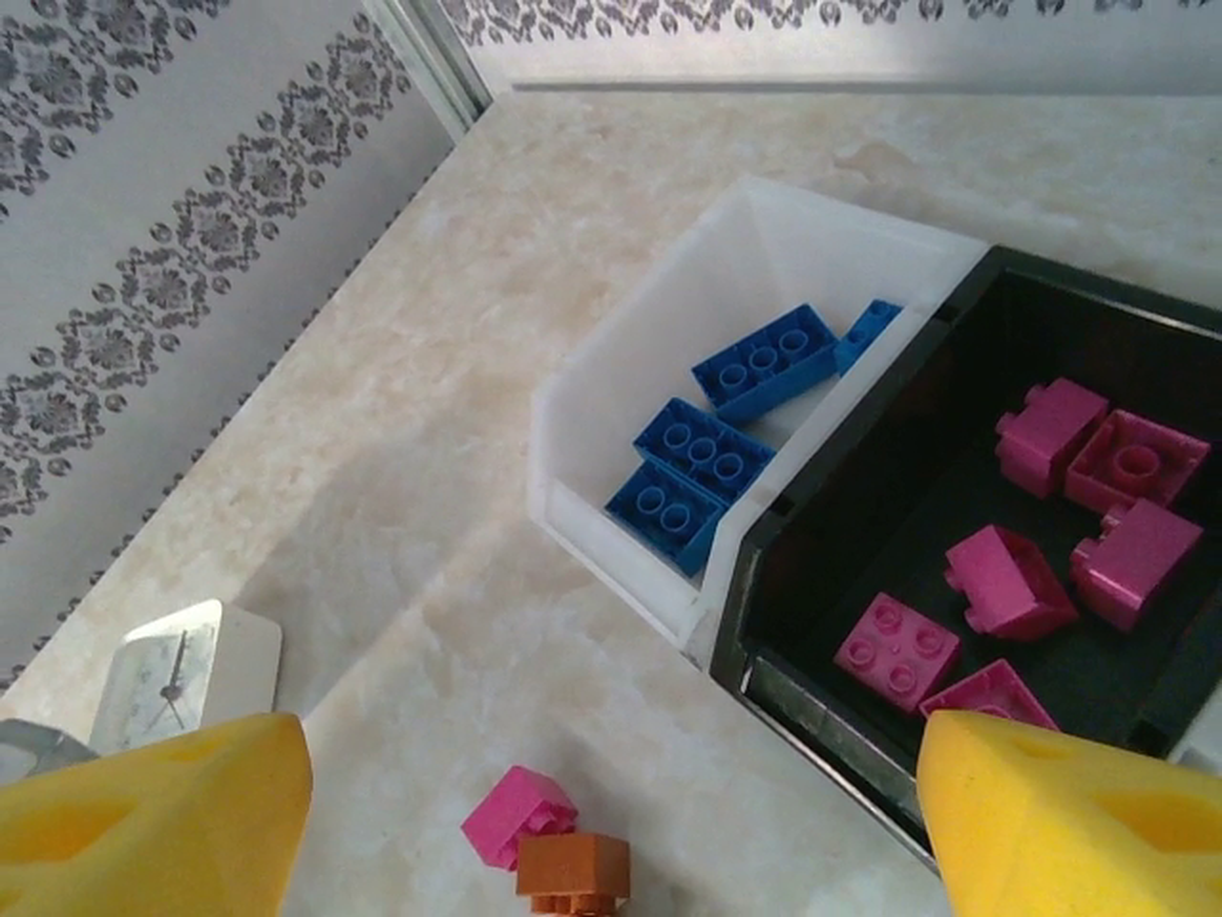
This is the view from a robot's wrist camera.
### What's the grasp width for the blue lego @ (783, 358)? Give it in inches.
Approximately 1.4 in

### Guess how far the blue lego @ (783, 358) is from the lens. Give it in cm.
Approximately 35.4 cm

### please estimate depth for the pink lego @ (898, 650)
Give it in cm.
Approximately 26.1 cm

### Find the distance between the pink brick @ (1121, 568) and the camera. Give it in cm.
Approximately 23.6 cm

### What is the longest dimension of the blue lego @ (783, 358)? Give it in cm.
Approximately 6.3 cm

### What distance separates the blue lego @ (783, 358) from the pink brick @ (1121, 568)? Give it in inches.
Approximately 6.5 in

